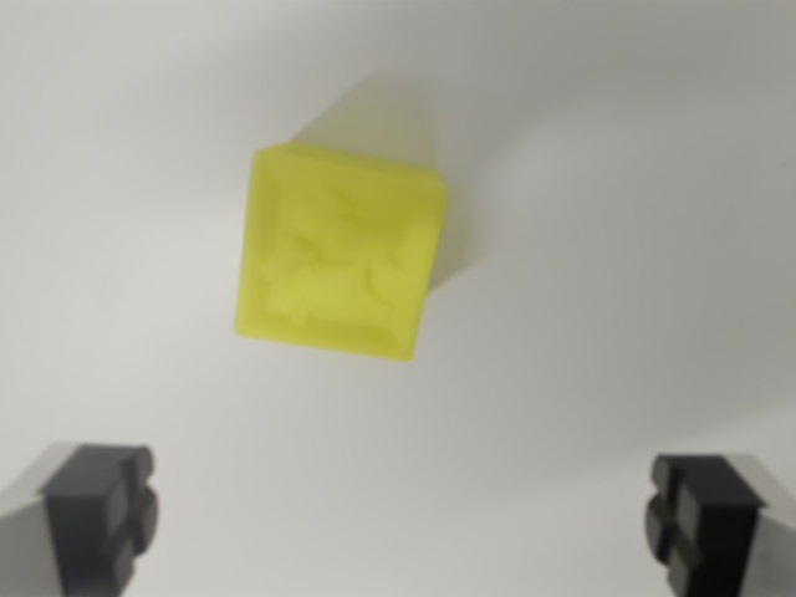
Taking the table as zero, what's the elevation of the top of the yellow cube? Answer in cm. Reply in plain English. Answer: Measured up from the table, the highest point of the yellow cube is at 5.2 cm.
